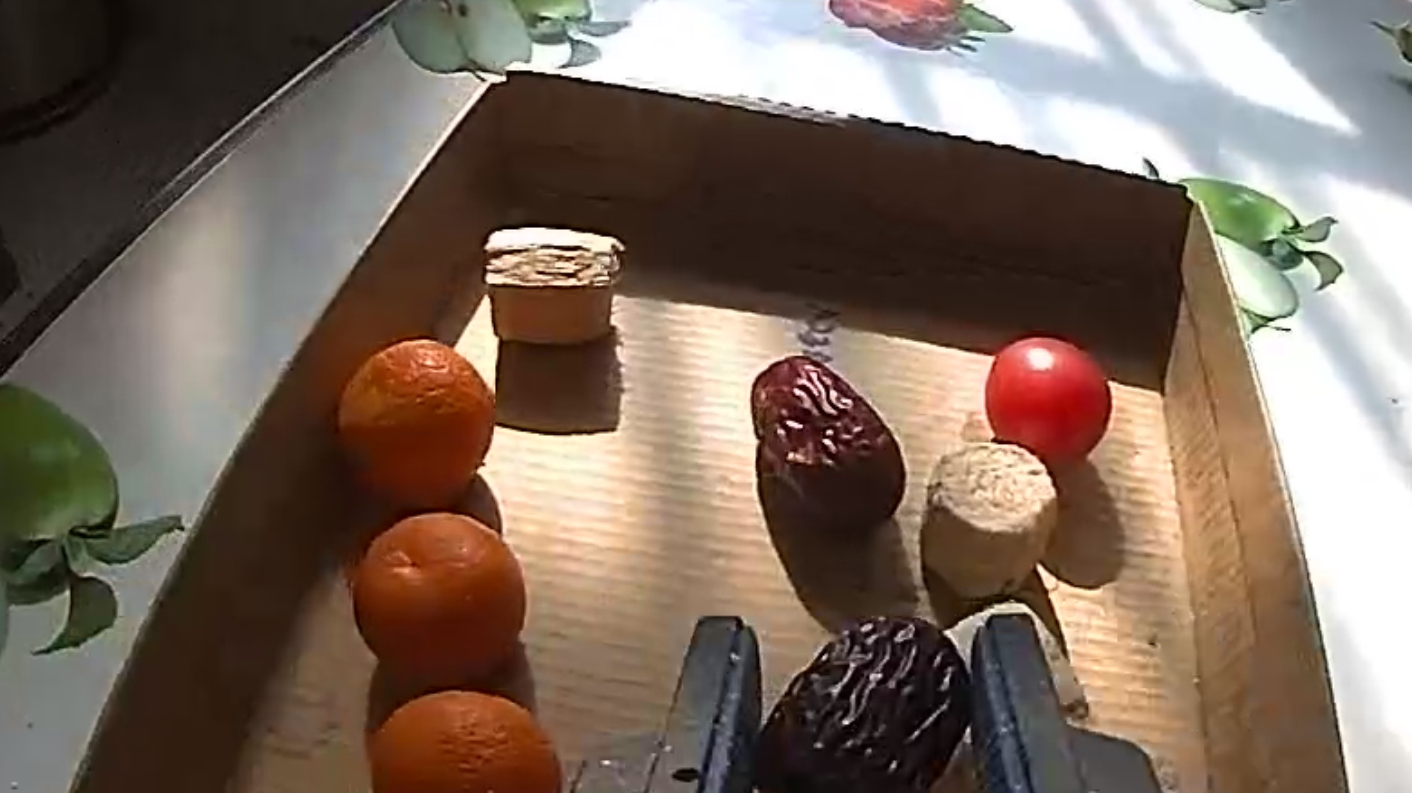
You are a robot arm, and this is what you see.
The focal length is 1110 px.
After mirroring the image left-to-right, would the tomato at pixel x=1047, y=401 sit to the right or left of the dark wrinkled date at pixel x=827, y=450?
=> left
If the tomato at pixel x=1047, y=401 were shoved to the right across the picture, would it head toward the edge or the middle?
=> the edge
